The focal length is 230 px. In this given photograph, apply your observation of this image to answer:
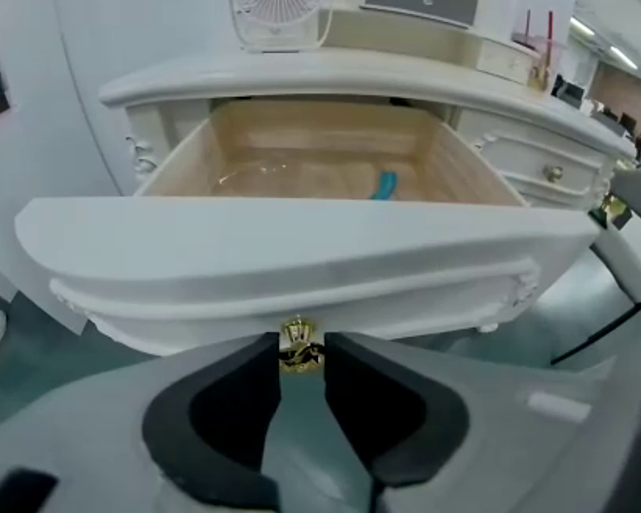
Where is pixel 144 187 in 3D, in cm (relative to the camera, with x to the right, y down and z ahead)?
(-13.7, -5.0, 14.9)

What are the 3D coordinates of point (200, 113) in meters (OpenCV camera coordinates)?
(-0.158, -0.186, 0.251)

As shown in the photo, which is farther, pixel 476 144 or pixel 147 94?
pixel 476 144

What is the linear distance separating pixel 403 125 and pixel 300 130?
0.154m

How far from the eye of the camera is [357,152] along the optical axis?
34.1 cm

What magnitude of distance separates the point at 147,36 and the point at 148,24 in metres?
0.037

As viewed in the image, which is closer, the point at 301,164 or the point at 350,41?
the point at 301,164

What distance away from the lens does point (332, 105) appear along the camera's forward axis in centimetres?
28.8

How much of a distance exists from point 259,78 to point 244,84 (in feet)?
0.060

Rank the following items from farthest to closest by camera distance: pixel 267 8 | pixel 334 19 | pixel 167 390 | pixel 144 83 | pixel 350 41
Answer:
pixel 350 41
pixel 334 19
pixel 267 8
pixel 144 83
pixel 167 390

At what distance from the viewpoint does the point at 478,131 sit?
0.269m

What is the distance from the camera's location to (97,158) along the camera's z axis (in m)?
0.649

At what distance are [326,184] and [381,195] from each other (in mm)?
71

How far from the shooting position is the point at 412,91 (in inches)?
8.68

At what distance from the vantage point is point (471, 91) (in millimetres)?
221

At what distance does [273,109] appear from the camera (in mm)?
289

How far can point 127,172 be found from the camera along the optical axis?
2.390 feet

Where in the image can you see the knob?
(301, 351)
